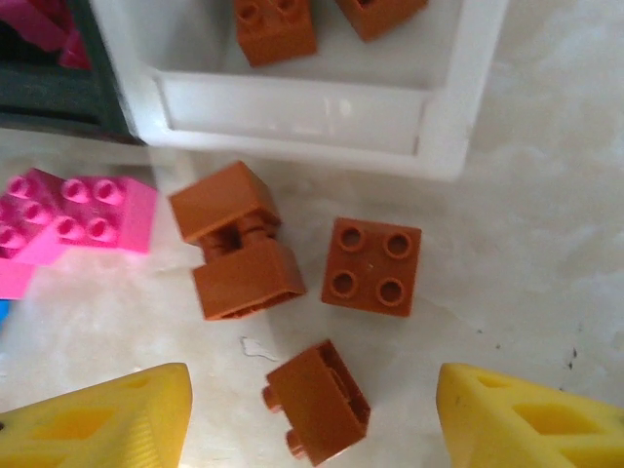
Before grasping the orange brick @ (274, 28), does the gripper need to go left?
Yes.
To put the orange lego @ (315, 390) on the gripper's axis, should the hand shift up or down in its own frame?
Down.
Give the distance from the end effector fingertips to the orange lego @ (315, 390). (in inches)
1.1 inches.
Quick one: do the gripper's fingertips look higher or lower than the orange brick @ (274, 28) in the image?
Lower.
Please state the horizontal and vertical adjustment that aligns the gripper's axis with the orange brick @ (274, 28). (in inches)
0.6 inches left / 3.2 inches up.
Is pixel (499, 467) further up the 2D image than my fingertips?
No.
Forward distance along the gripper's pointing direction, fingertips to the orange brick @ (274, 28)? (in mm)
109 millimetres.
